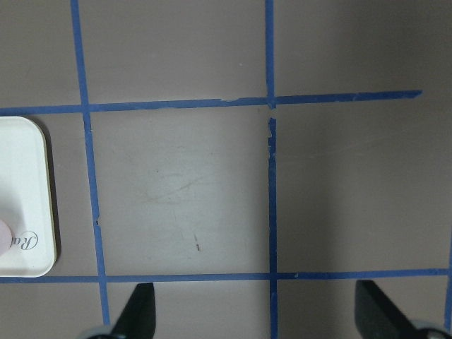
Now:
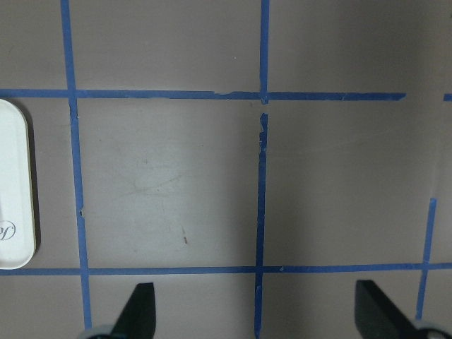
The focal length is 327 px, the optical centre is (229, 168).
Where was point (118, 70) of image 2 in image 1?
[127, 83]
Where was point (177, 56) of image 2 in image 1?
[183, 66]
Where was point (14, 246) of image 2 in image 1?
[37, 254]
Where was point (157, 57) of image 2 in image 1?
[163, 68]
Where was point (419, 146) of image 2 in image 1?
[438, 145]
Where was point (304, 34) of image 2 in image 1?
[309, 37]
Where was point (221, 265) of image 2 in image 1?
[235, 272]
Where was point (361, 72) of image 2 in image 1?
[371, 71]
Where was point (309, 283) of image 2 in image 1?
[326, 290]
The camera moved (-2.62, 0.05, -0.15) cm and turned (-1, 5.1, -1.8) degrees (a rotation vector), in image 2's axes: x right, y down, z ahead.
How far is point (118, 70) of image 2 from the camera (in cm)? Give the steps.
In image 1: (127, 83)
Lens distortion: small
Corrected for the turn = (127, 83) rotated by (1, -5.1, 1.8) degrees = (96, 70)
Parallax in x = 96 − 118 = -22 px
Pixels from centre = 96 − 229 = -133 px
Depth = (focal length × move right − pixels from centre × move ahead) / parallax = (327 × (-2.62) − (-133) × (-0.15)) / (-22) = (-856.74 − 19.95) / (-22) = -876.69 / (-22) = 39.8 cm
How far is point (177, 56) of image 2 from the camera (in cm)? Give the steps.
In image 1: (183, 66)
Lens distortion: small
Corrected for the turn = (183, 66) rotated by (1, -5.1, 1.8) degrees = (156, 56)
Parallax in x = 156 − 177 = -21 px
Pixels from centre = 156 − 229 = -73 px
Depth = (focal length × move right − pixels from centre × move ahead) / parallax = (327 × (-2.62) − (-73) × (-0.15)) / (-21) = (-856.74 − 10.95) / (-21) = -867.69 / (-21) = 41.3 cm
